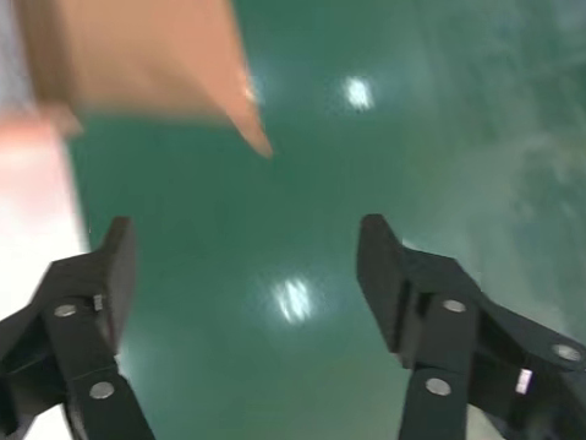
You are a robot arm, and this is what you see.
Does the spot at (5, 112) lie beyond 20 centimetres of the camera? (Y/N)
Y.

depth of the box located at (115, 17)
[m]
0.413 metres.

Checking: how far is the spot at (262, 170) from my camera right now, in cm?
58.1 centimetres.

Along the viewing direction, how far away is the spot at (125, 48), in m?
0.415 metres.

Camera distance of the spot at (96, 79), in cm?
38.8 centimetres.

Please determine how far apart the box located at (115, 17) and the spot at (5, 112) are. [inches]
4.9 inches.

